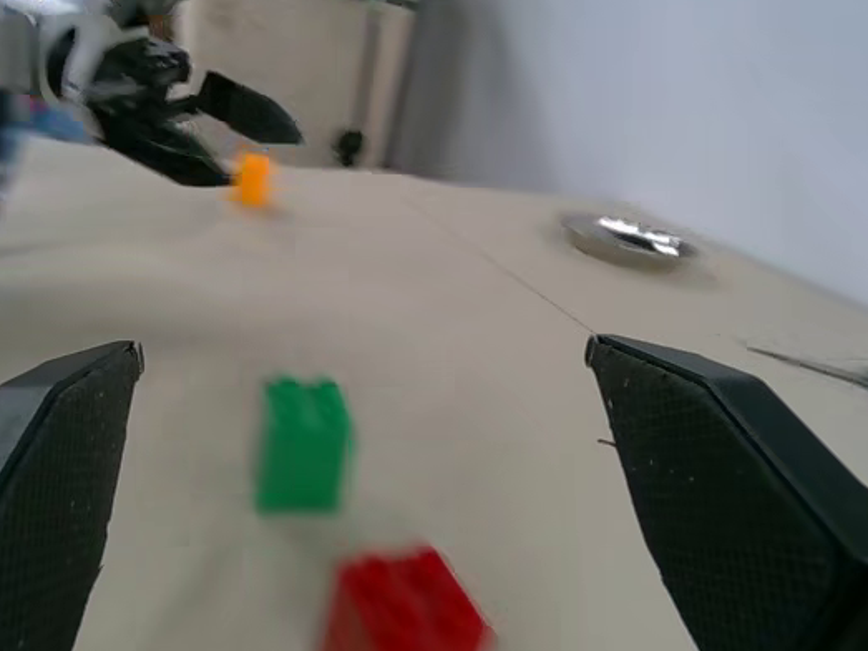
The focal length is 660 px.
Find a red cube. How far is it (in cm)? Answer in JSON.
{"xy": [402, 625], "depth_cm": 15.6}
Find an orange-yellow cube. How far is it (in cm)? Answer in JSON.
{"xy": [253, 178], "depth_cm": 58.0}
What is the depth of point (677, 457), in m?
0.080
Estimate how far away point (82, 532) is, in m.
0.078
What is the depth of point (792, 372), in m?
0.461
